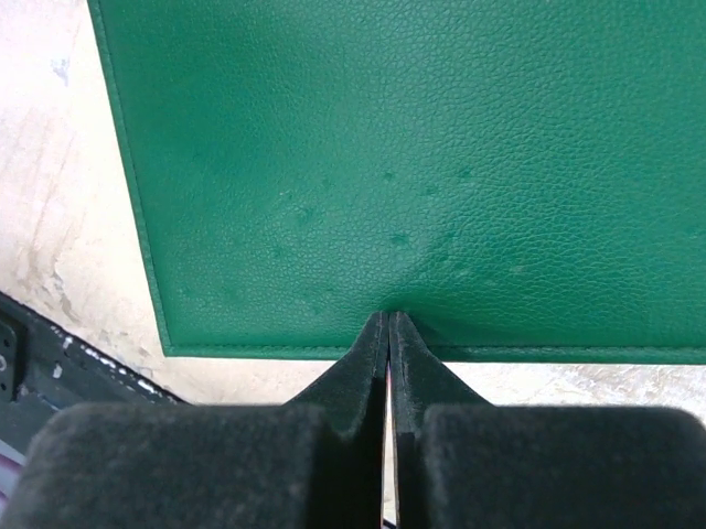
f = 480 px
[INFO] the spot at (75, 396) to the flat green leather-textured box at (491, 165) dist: 36.5 cm
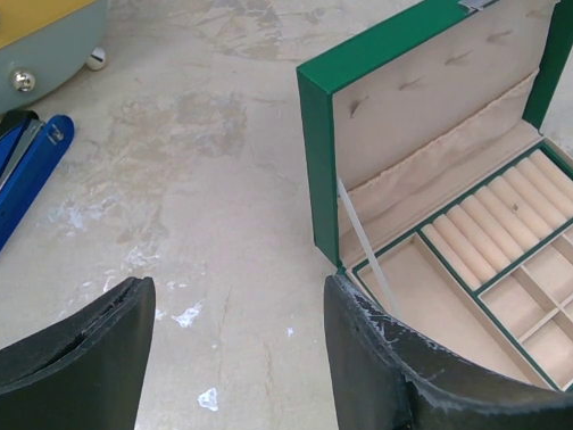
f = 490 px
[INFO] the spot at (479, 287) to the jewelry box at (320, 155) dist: 17.9 cm
